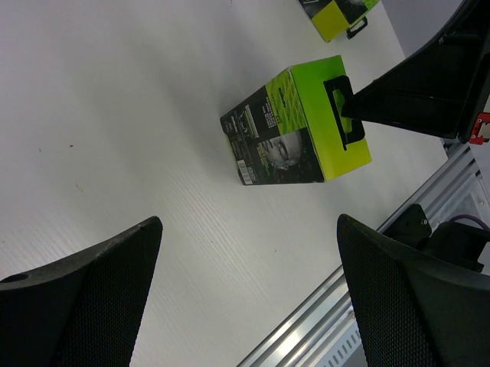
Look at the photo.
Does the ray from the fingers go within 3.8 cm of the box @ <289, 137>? no
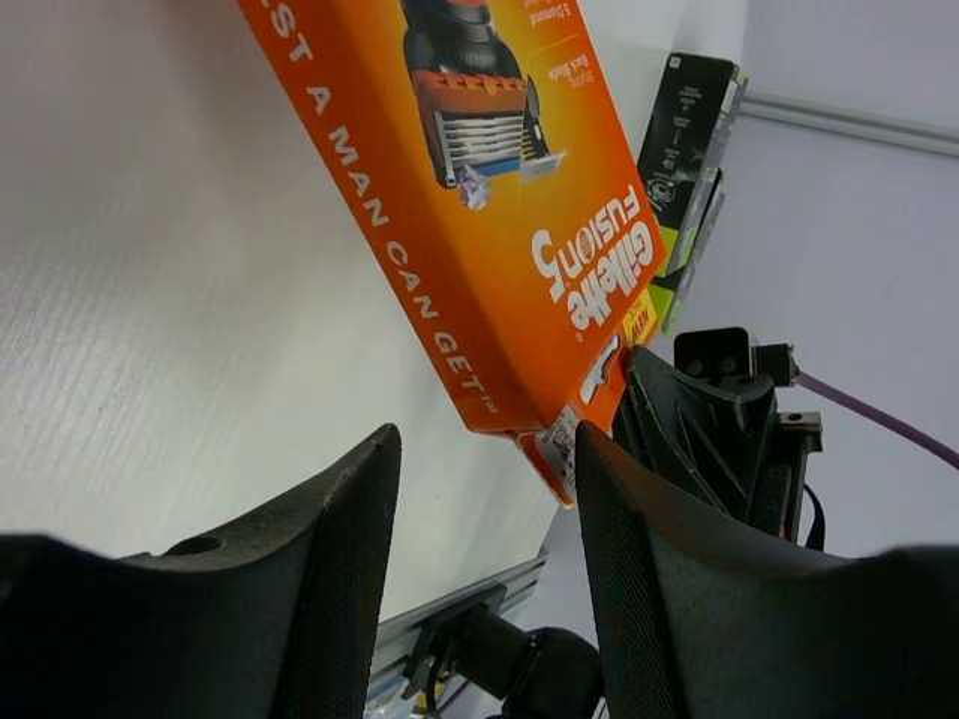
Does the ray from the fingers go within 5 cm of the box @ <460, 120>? no
